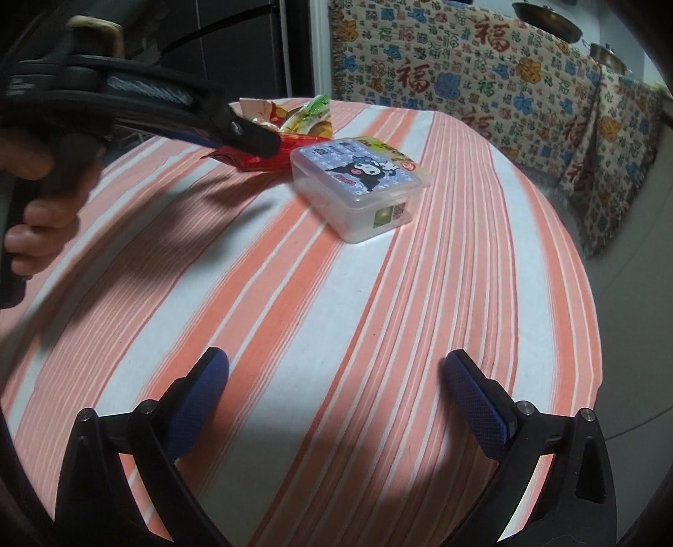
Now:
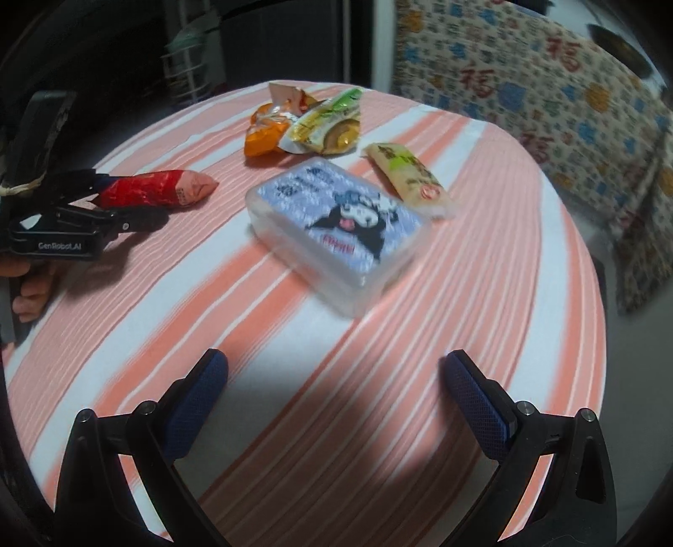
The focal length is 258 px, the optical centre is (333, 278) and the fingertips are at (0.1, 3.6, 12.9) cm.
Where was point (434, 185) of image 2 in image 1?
[409, 161]
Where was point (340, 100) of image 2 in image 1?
[313, 105]
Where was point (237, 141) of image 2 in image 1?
[213, 159]
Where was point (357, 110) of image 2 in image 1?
[328, 113]
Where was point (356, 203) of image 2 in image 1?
[367, 163]
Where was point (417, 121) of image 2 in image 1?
[374, 119]
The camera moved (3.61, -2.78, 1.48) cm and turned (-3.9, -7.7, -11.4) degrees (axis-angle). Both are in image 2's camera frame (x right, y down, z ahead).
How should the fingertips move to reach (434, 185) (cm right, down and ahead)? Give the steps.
In image 1: (409, 161)
Lens distortion: too large to triangulate
Depth ≈ 14.7 cm
Right of the camera ≈ 6.4 cm
Down from the camera ≈ -5.9 cm
Offset = (right, down, depth) - fingertips = (6.4, -5.9, 14.7) - (0.1, 3.6, 12.9) = (6.3, -9.5, 1.8) cm
Between the fingers? no
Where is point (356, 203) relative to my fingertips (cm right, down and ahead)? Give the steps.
In image 1: (367, 163)
Lens distortion: small
Without the rotation = (367, 163) rotated by (3.9, 7.7, 11.4) degrees = (430, 150)
Disparity in x = 430 - 356 = 74 px
Pixels from centre = 430 - 333 = 97 px
Depth = (focal length × move right - pixels from centre × move ahead) / disparity = (258 × 3.61 - 97 × 1.48) / 74 = (931.38 - 143.56) / 74 = 787.82 / 74 = 10.6 cm
Right of the camera = (x - centre x) × depth / focal length = (356 - 333) × 10.6 / 258 = 0.9 cm
Down from the camera = (y - centre y) × depth / focal length = (203 - 278) × 10.6 / 258 = -3.1 cm
Offset = (right, down, depth) - fingertips = (0.9, -3.1, 10.6) - (0.1, 3.6, 12.9) = (0.8, -6.7, -2.3) cm
Between the fingers? no
